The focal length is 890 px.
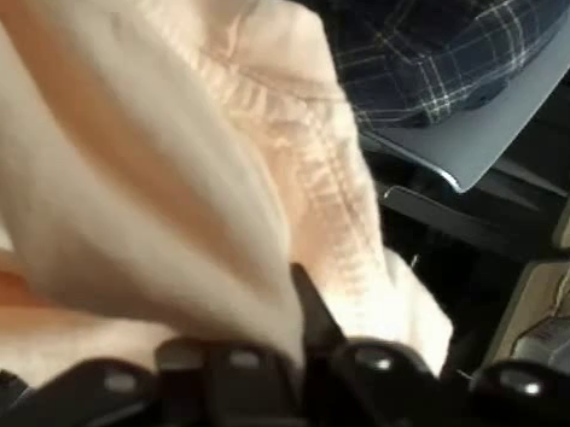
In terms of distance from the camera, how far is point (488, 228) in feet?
7.858

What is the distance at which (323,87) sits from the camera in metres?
0.166

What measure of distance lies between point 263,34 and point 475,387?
2.84 inches

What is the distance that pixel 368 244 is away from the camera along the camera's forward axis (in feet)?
0.542

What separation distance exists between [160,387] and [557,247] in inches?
88.23

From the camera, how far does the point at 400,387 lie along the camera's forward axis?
12.7 cm

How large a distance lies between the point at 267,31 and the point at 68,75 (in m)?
0.038

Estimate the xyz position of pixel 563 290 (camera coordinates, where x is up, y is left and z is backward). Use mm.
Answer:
(-190, -672, -2402)

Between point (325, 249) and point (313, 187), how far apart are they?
0.011 meters

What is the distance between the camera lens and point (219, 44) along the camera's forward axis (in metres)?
0.166

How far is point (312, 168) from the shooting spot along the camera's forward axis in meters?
0.165

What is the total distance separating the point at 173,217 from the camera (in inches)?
5.92

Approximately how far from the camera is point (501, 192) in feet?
8.556

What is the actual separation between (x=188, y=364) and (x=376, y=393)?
2.8 centimetres

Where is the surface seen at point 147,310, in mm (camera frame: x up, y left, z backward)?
(-16, 23, -148)

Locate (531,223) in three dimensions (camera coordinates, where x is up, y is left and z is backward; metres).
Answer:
(-0.025, -0.606, -2.423)

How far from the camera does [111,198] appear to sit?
146mm
